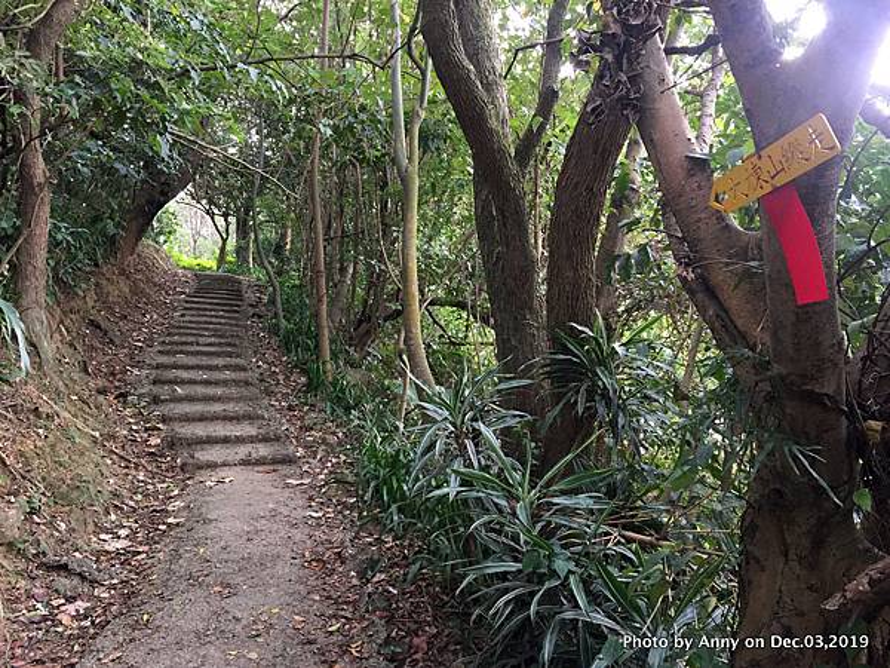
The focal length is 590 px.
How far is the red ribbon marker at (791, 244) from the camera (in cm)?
125.4
